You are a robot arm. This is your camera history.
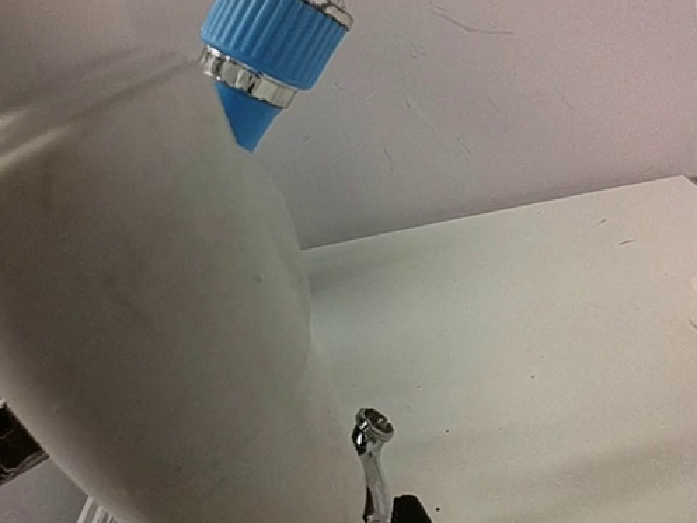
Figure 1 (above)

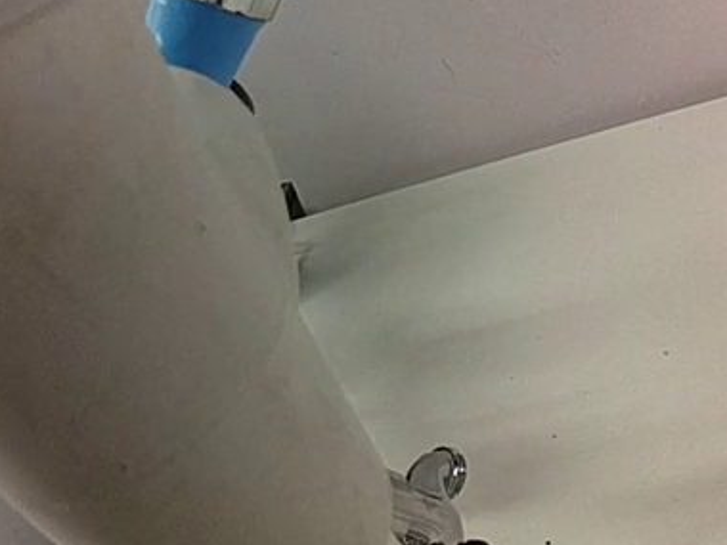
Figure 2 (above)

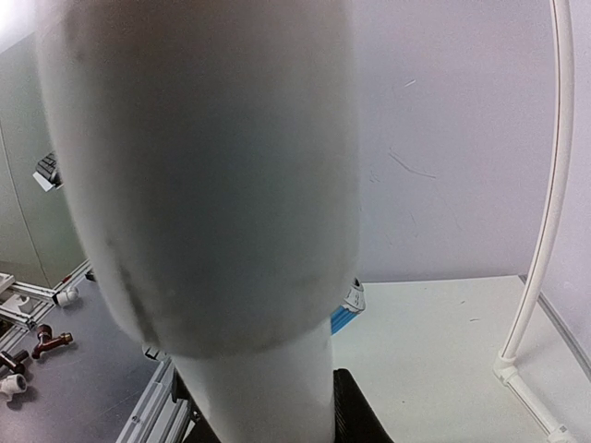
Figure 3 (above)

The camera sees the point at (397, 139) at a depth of six hundred twenty-eight millimetres.
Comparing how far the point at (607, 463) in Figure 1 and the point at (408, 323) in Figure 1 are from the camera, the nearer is the point at (607, 463) in Figure 1.
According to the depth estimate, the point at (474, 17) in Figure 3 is four hundred ninety-one millimetres from the camera.
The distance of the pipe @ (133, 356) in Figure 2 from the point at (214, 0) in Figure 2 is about one hundred twelve millimetres.
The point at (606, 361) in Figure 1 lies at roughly four hundred three millimetres from the camera.
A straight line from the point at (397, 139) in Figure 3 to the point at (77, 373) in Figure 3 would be eight hundred eight millimetres long.
